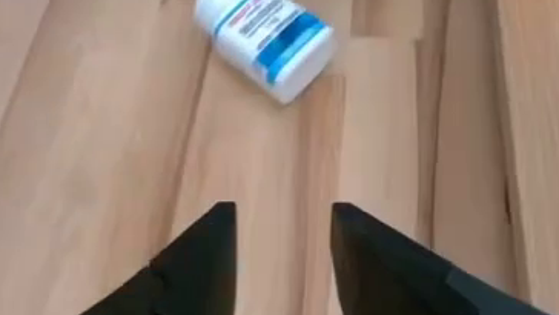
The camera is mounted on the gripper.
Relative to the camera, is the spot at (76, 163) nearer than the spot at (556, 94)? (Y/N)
N
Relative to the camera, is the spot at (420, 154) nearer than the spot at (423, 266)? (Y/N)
N
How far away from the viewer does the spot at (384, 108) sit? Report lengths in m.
0.308
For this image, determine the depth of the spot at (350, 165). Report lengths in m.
0.296
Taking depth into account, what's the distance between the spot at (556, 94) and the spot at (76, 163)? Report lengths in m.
0.275
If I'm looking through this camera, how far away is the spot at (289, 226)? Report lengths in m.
0.285
